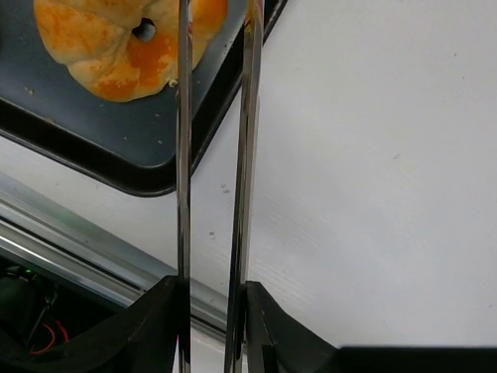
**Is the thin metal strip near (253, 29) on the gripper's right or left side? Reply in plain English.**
To reach the thin metal strip near (253, 29), the hand has to go right.

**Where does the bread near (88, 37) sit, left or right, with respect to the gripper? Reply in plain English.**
Relative to the end effector, the bread near (88, 37) falls on the left.

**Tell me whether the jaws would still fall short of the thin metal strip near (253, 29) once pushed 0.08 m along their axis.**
yes

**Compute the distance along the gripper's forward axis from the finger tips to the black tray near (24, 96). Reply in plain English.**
Only counting the approach direction, the black tray is forward of the fingertip plane by 0.161 m.

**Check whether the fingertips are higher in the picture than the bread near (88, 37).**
No.

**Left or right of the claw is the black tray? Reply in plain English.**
With the gripper as reference, the black tray sits to the left.

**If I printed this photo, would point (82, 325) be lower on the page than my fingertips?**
Yes.

